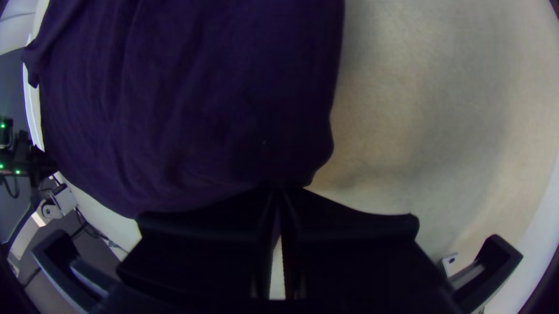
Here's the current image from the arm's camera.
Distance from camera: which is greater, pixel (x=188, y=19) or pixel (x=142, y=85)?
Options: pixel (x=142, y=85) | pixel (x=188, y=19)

pixel (x=142, y=85)

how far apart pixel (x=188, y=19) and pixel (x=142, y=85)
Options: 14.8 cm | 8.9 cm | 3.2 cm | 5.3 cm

5.3 cm

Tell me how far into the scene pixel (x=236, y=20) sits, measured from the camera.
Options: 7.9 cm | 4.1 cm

7.9 cm

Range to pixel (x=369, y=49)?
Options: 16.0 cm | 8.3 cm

8.3 cm

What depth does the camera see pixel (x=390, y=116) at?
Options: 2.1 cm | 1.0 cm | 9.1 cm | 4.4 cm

9.1 cm

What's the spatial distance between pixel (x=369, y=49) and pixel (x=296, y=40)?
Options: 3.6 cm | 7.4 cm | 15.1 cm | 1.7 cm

3.6 cm

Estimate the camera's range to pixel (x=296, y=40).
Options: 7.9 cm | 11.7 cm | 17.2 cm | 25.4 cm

7.9 cm

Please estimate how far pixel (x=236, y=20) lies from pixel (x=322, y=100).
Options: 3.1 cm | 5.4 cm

5.4 cm

